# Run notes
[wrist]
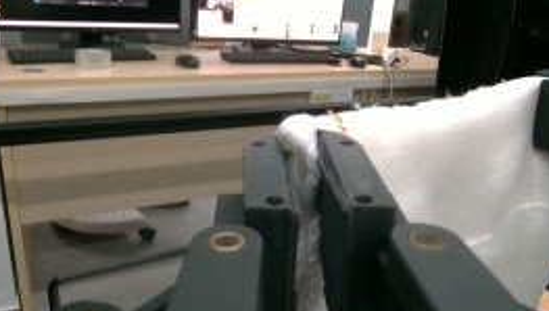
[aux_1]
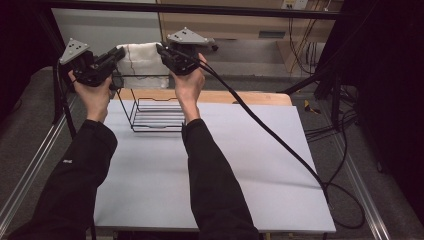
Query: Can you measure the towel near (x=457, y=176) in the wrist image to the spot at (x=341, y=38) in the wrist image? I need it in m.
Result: 1.95 m.
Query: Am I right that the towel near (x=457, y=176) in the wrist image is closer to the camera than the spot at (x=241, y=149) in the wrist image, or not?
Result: Yes.
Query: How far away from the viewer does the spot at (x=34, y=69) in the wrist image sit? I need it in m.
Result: 1.18 m.
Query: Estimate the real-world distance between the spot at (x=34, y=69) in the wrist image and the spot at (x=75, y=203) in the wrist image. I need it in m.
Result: 0.39 m.
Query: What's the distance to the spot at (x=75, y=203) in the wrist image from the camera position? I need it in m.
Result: 1.28 m.
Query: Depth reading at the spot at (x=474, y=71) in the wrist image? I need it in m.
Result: 1.44 m.
